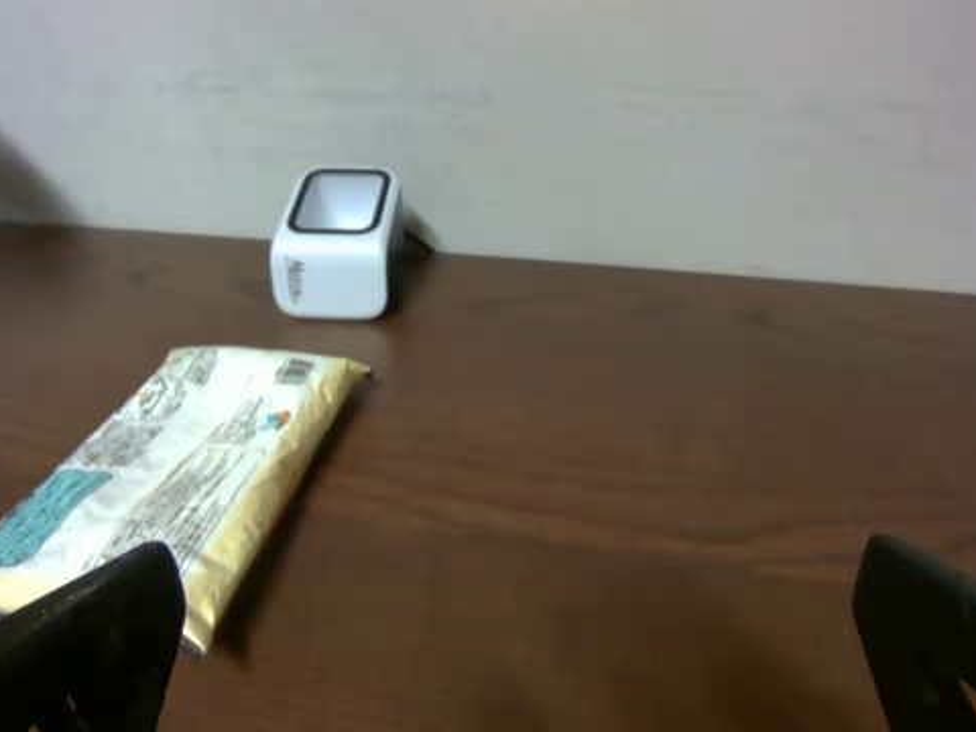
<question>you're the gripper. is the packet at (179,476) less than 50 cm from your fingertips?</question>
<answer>Yep.</answer>
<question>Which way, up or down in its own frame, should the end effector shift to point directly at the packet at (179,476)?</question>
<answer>Down.</answer>
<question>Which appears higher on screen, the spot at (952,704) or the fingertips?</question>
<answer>The fingertips.</answer>
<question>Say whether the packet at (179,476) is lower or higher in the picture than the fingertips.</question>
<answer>Higher.</answer>
